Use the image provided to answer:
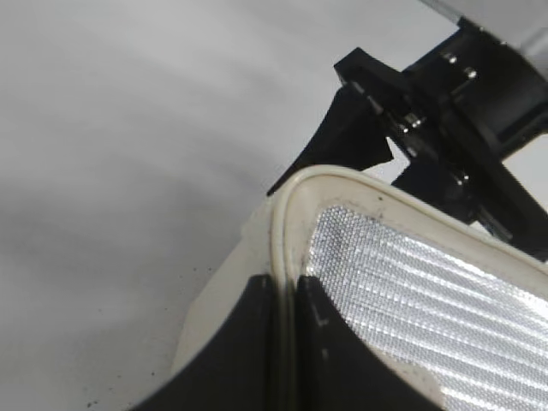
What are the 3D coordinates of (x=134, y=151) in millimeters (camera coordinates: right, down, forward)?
(-83, -25, 247)

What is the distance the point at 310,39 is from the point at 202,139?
0.125m

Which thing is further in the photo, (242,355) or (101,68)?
(101,68)

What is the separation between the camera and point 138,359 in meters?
0.215

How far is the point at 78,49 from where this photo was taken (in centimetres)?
25.5

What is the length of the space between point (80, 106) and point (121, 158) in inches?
1.52

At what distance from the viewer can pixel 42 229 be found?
0.218m

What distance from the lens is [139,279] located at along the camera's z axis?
0.225m

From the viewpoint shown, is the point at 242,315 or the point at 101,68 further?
the point at 101,68

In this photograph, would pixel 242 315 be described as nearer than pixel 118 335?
Yes

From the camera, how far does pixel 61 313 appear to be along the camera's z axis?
0.209m

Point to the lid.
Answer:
(411,283)

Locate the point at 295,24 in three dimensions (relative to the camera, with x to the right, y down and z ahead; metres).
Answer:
(0.015, -0.129, 0.321)

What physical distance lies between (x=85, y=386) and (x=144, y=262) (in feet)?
0.210

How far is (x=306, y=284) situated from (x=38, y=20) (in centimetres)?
24.2

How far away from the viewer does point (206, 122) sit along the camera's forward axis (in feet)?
0.880

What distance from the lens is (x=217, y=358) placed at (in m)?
0.077

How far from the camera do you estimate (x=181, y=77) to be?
0.894ft
